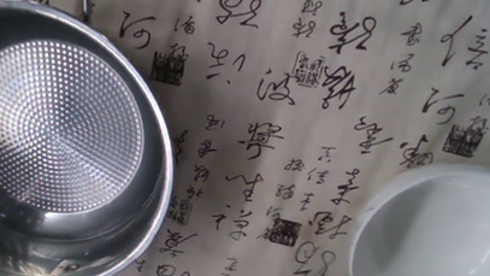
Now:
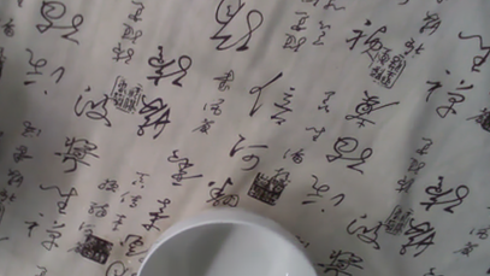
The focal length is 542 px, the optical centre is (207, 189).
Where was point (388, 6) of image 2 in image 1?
out of view
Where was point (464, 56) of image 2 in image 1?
out of view
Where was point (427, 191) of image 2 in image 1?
out of view
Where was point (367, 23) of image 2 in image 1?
out of view
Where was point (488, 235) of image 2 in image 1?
out of view
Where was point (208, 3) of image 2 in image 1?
out of view
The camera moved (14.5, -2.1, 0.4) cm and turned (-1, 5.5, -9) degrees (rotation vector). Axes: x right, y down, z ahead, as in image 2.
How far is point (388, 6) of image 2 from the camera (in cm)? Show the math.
In image 1: out of view, so can't triangulate
Estimated depth ≈ 48.6 cm
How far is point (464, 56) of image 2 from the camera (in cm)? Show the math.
In image 1: out of view, so can't triangulate
Estimated depth ≈ 49.7 cm
